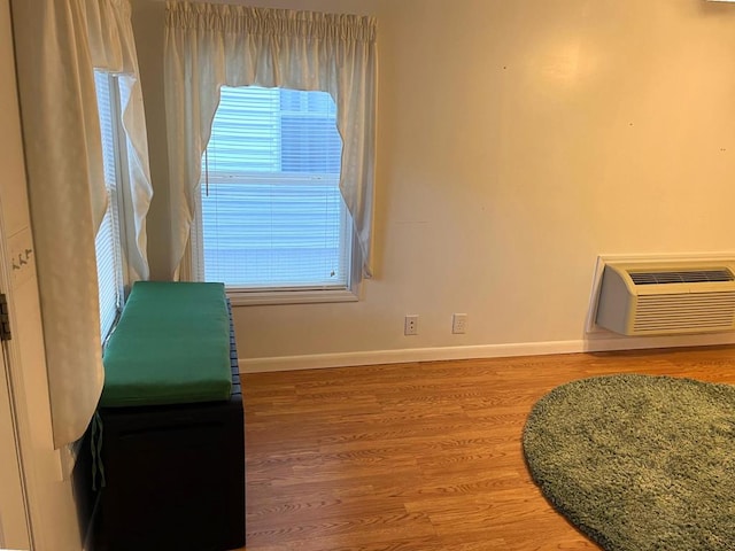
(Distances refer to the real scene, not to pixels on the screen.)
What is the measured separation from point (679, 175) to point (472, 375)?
73.0 inches

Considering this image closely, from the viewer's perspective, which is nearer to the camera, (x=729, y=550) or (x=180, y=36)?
(x=729, y=550)

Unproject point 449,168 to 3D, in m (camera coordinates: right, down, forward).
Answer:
(0.48, -0.62, 3.30)

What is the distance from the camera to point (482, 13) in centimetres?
312

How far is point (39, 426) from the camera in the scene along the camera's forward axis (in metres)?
1.39

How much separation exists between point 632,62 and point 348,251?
2.02 meters

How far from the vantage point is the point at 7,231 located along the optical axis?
1.19m

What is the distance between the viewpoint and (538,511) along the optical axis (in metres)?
2.26

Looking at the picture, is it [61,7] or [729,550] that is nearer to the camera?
[61,7]

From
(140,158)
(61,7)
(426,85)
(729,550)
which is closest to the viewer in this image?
(61,7)

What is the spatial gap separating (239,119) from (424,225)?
1.20 meters

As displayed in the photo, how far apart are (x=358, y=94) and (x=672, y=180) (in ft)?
6.95

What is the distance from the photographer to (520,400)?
124 inches

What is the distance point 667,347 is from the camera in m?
3.96

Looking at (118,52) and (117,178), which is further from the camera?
(117,178)

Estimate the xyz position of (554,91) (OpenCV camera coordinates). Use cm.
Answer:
(109, -107, 332)

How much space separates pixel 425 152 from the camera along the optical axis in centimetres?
325

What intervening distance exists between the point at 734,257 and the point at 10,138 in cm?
421

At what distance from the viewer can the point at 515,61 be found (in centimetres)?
322

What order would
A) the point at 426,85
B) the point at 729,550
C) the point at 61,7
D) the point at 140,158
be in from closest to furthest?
the point at 61,7 < the point at 729,550 < the point at 140,158 < the point at 426,85

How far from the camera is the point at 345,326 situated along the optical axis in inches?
135

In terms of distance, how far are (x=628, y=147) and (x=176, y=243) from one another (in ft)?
8.95

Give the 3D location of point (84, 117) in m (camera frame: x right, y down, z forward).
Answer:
(-0.72, -0.40, 1.45)
